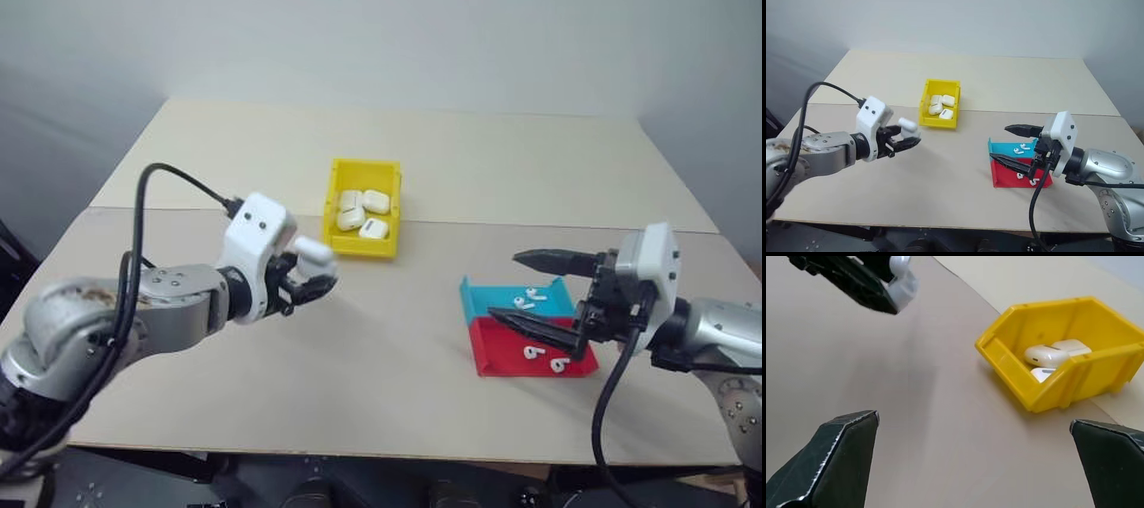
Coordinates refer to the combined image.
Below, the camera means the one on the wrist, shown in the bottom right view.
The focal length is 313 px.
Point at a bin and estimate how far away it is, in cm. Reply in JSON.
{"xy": [1084, 376], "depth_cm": 31.6}
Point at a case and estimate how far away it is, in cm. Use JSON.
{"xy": [904, 281], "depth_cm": 28.2}
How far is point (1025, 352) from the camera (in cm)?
39.1
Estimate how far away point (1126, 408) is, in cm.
35.3
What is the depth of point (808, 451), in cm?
6.6
